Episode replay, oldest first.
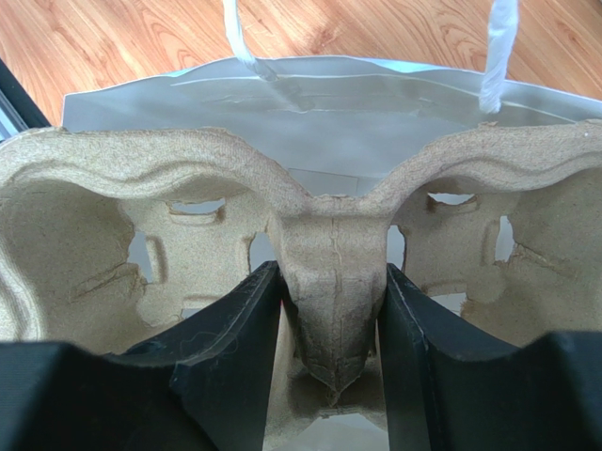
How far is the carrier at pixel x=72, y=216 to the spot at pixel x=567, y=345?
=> The actual distance between the carrier at pixel x=72, y=216 and the spot at pixel x=567, y=345 is close to 141 millimetres.
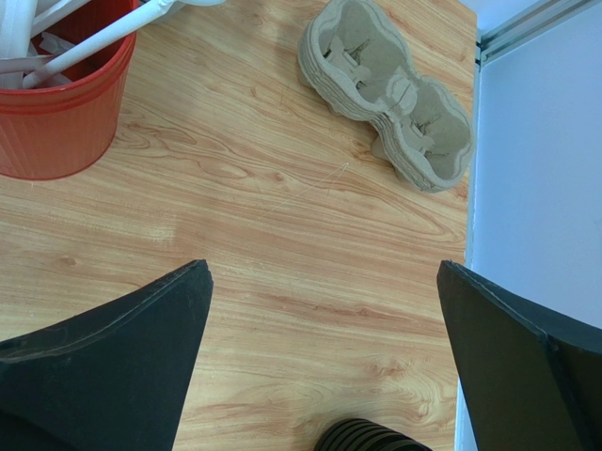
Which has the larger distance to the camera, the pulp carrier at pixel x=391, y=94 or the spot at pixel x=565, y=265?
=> Between the spot at pixel x=565, y=265 and the pulp carrier at pixel x=391, y=94, the one that lies farther from the camera is the spot at pixel x=565, y=265.
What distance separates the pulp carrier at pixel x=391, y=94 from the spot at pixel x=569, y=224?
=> The distance from the pulp carrier at pixel x=391, y=94 to the spot at pixel x=569, y=224 is 266 millimetres.
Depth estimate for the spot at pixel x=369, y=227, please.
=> The spot at pixel x=369, y=227 sits 427 millimetres from the camera.
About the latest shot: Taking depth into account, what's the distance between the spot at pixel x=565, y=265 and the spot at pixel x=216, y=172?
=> The spot at pixel x=565, y=265 and the spot at pixel x=216, y=172 sit about 397 millimetres from each other.
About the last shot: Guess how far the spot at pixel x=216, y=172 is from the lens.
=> The camera sees the spot at pixel x=216, y=172 at a depth of 358 millimetres.
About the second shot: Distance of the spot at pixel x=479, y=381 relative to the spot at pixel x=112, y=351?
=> A straight line from the spot at pixel x=112, y=351 to the spot at pixel x=479, y=381 would be 93 millimetres long.
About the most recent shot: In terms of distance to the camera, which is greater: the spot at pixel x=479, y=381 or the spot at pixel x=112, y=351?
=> Comparing the spot at pixel x=479, y=381 with the spot at pixel x=112, y=351, the object at greater depth is the spot at pixel x=479, y=381.
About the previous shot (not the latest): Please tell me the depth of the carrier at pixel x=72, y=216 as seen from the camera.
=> Measured from the camera, the carrier at pixel x=72, y=216 is 135 millimetres away.
